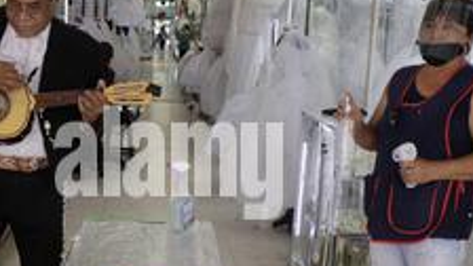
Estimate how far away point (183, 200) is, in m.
2.750
